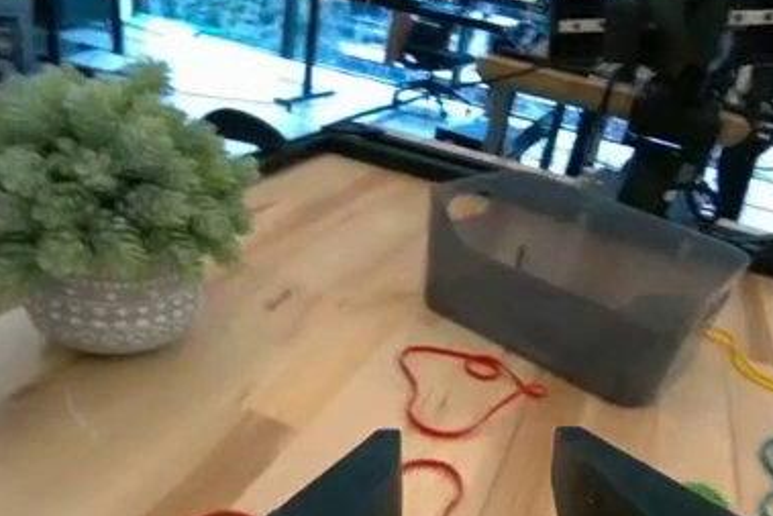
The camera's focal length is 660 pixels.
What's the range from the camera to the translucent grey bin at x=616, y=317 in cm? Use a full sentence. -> The distance from the camera to the translucent grey bin at x=616, y=317 is 38.8 centimetres.
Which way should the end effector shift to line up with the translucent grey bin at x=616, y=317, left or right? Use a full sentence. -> For alignment with the translucent grey bin at x=616, y=317, the direction of travel is right.
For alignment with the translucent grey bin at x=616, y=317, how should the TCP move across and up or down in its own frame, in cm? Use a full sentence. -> In the gripper's frame, pointing the fingers straight at the translucent grey bin at x=616, y=317 calls for a shift of 10.2 centimetres to the right and 6.2 centimetres down.
